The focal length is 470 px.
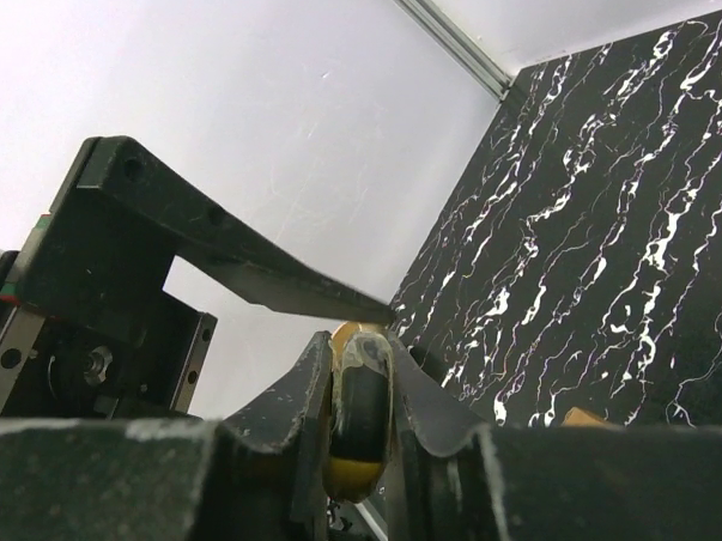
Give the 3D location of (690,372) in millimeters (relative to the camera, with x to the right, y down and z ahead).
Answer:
(273, 85, 383)

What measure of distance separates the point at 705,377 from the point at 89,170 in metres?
0.444

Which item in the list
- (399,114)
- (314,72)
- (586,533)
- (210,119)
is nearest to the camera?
(586,533)

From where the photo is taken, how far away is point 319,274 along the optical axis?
0.595 feet

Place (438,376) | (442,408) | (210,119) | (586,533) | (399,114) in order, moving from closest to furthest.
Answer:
(586,533)
(442,408)
(438,376)
(210,119)
(399,114)

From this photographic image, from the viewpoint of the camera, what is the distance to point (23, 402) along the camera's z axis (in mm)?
150

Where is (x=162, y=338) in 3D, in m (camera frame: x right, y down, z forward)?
(-0.086, 0.029, 0.202)

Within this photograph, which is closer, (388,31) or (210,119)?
(210,119)

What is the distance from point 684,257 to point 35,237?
0.498m

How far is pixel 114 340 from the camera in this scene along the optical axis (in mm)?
173

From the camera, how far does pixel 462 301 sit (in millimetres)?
658

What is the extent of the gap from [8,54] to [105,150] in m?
0.630

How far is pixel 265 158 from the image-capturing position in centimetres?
74.6

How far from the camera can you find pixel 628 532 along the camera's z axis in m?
0.029

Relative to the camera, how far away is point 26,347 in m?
0.143

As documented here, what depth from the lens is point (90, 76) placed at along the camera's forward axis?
63.6 centimetres

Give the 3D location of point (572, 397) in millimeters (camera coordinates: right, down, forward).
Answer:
(208, 125, 455)

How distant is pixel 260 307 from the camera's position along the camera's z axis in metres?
0.778

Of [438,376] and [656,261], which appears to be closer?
[656,261]

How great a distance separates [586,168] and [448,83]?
360 millimetres

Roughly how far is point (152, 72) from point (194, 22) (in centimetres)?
9.5

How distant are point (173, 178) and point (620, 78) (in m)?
0.652
